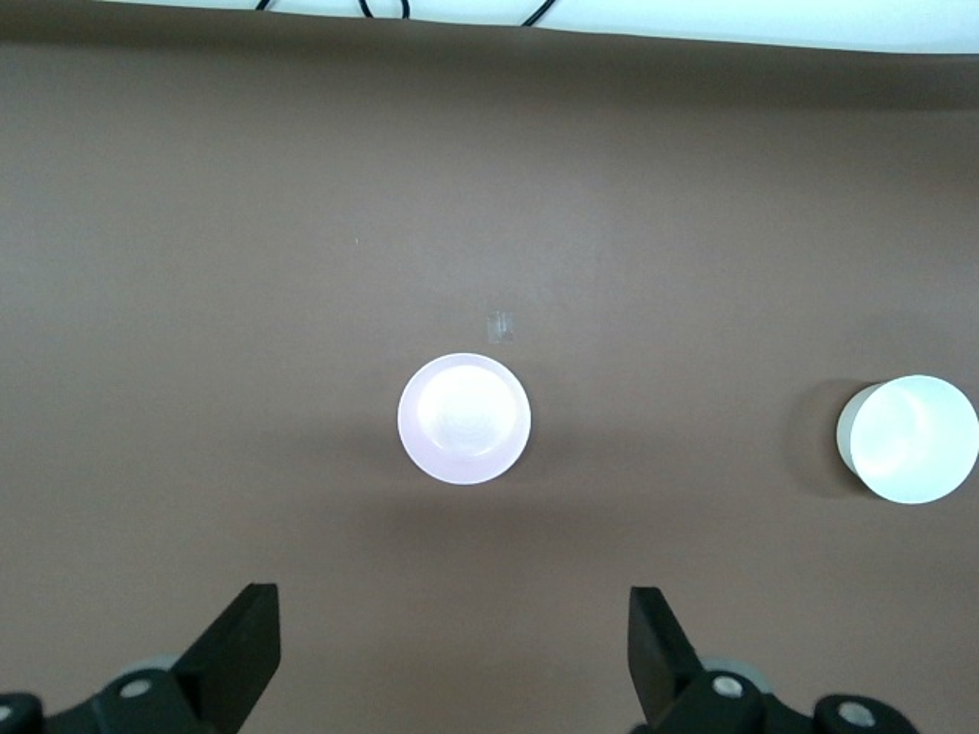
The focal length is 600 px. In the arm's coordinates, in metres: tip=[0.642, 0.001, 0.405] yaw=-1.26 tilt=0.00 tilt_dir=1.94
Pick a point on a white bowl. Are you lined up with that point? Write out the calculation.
White bowl: at (464, 409)
Going straight down, the gripper lands at: (486, 400)
Gap right in the picture ≈ -0.021 m
Gap up in the picture ≈ -0.008 m
Picture right, in the arm's axes = (cos(yaw), sin(yaw)) = (cos(-1.26), sin(-1.26)) = (0.306, -0.952)
Picture up, in the arm's axes = (-sin(yaw), cos(yaw)) = (0.952, 0.306)
Move = gap right · picture right + gap up · picture up = -0.021 · (0.306, -0.952) + (-0.008) · (0.952, 0.306) = (-0.014, 0.018) m
New position = tip + move = (0.642, 0.001) + (-0.014, 0.018) = (0.628, 0.019) m
Length of the move = √((-0.014)² + 0.018²) = 0.023 m
Lined up (within 0.02 m)? 0.023 ≥ 0.02, so no
